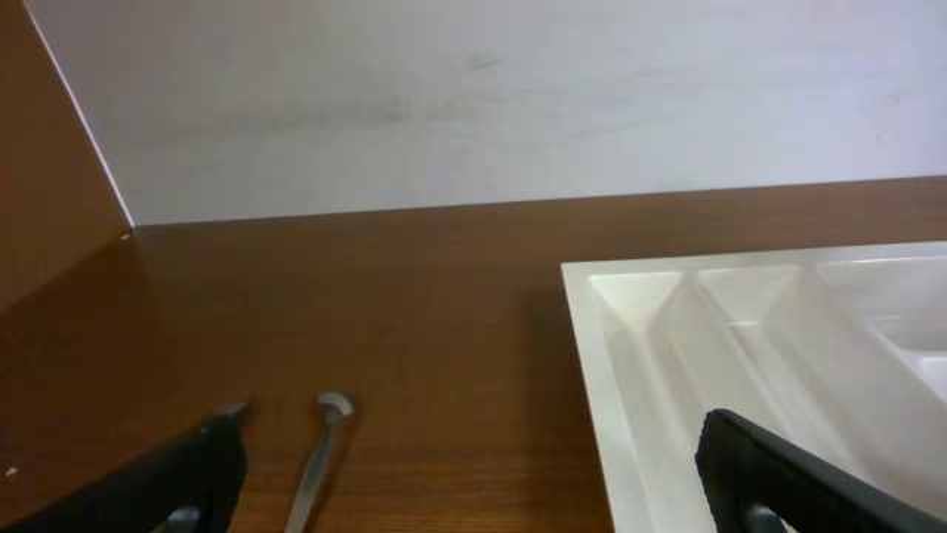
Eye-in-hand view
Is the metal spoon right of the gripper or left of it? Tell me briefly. The metal spoon? left.
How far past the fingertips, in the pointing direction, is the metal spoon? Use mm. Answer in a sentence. The metal spoon is 185 mm ahead.
